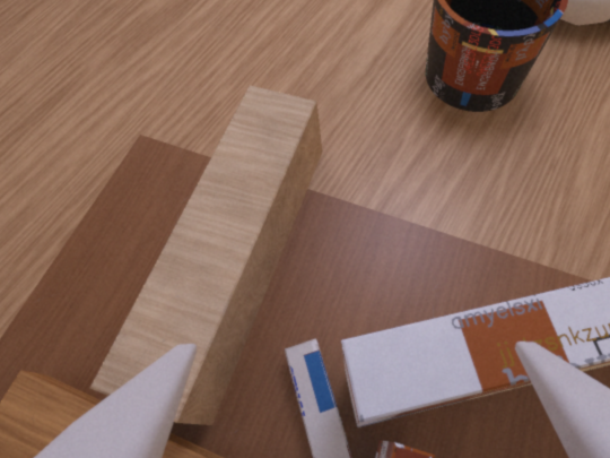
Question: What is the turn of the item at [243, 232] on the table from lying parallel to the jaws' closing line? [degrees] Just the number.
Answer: 71

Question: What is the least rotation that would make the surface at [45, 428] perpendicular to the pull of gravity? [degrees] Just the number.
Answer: 0

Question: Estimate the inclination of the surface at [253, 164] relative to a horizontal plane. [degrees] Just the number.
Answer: 0

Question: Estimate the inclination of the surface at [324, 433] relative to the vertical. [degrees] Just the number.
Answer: 90

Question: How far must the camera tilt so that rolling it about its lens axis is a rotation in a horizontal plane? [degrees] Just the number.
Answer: 24

